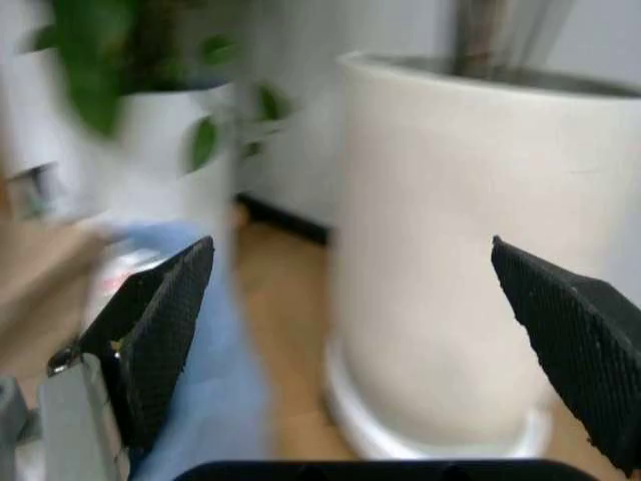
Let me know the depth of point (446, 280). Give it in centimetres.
38.1
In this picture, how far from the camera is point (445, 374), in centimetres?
42.9
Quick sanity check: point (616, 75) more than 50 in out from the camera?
No
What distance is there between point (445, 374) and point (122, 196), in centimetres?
72.5
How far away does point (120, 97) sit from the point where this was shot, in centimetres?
61.9
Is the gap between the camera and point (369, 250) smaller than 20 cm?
No
